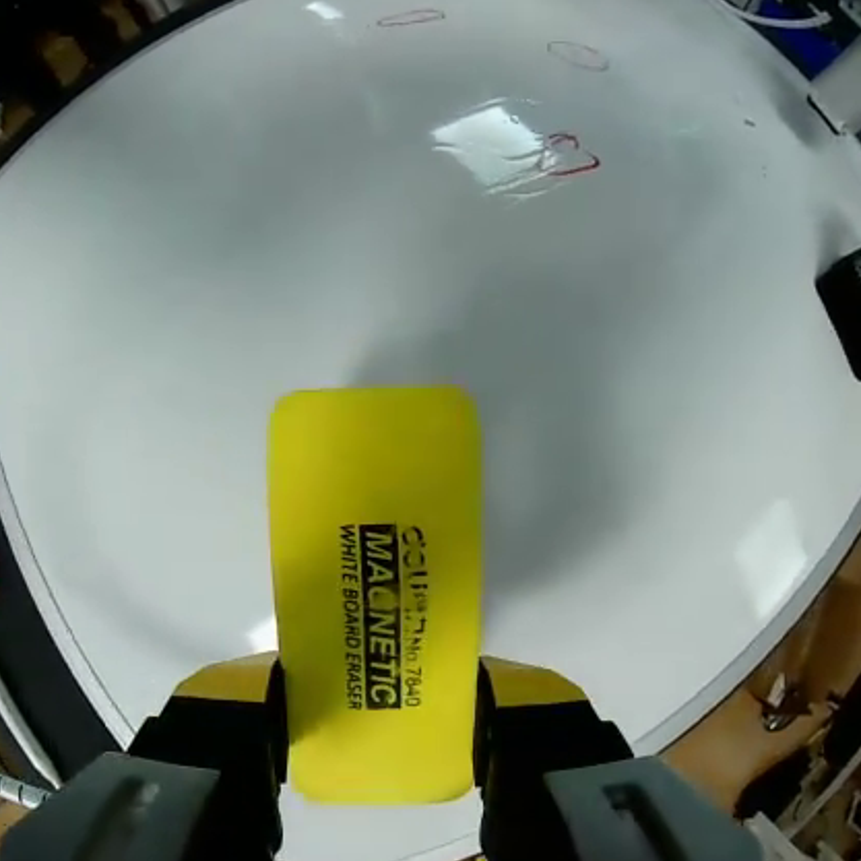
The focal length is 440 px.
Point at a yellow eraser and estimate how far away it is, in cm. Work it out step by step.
Position in the image: (372, 467)
Edge pixels: (275, 594), (480, 594)
Span in pixels = 480 - 275 = 205 px
Actual span ~ 4.3 cm
Depth = focal length * actual span / span in pixels = 440 * 4.3 / 205 = 9.2 cm
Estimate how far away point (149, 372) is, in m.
0.173
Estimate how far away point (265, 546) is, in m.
0.166
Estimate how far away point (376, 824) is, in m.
0.158
